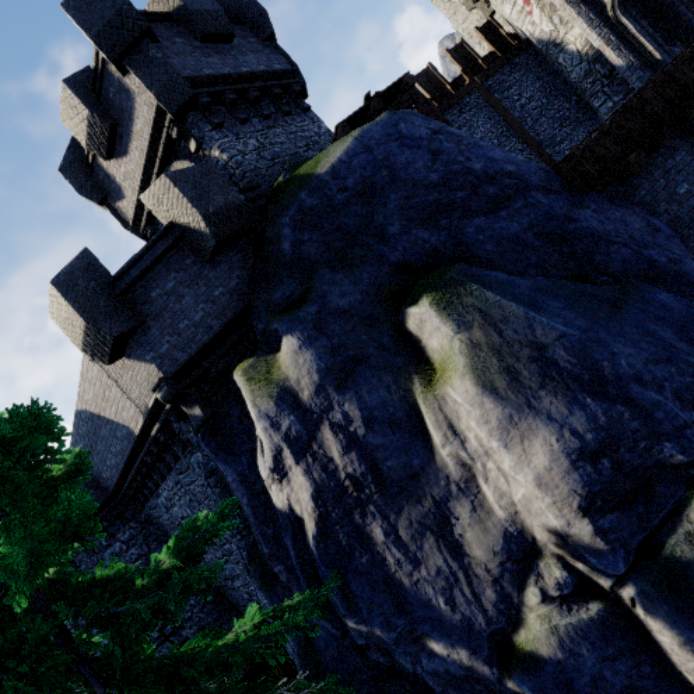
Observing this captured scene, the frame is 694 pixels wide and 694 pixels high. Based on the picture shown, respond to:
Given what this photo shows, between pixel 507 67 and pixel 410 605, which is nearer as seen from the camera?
pixel 410 605

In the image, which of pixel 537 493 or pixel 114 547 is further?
pixel 114 547

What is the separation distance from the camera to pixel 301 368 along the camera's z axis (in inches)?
316

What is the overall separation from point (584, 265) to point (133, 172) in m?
12.8

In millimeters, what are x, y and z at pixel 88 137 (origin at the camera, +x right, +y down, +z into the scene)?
(-7754, -6228, 13471)

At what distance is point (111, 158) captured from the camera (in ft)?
45.9

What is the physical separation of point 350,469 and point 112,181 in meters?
13.0

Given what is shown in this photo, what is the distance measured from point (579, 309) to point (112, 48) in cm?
1260

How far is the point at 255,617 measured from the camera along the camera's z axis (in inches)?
250

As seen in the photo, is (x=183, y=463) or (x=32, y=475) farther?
(x=183, y=463)

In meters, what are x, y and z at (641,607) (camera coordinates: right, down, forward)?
(3.35, 2.98, 5.08)

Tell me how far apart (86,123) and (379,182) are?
9477mm

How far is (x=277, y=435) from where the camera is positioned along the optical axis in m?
7.94

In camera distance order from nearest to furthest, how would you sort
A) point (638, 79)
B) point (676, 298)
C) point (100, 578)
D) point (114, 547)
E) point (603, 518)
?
point (603, 518) < point (100, 578) < point (676, 298) < point (638, 79) < point (114, 547)

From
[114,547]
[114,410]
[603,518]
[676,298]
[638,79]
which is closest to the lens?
[603,518]

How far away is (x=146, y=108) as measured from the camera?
1228cm

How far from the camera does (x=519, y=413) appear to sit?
595 centimetres

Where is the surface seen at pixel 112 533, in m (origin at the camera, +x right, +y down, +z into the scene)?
(-9.73, 7.78, 17.86)

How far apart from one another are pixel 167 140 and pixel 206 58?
2.67 meters

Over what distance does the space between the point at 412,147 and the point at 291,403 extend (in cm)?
621

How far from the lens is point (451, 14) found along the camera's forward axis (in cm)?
2462

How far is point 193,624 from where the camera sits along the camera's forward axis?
16327mm

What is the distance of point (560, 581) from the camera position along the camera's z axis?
556cm
